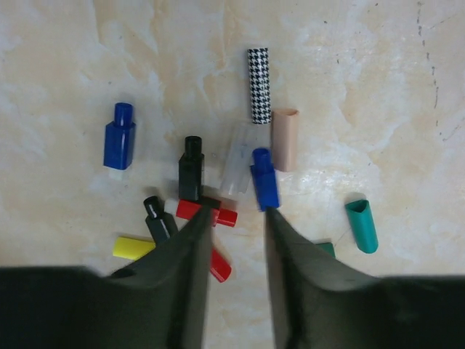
Report fingertip-to-yellow cap range. (Unit: centimetres) Digits only.
=> 8.6
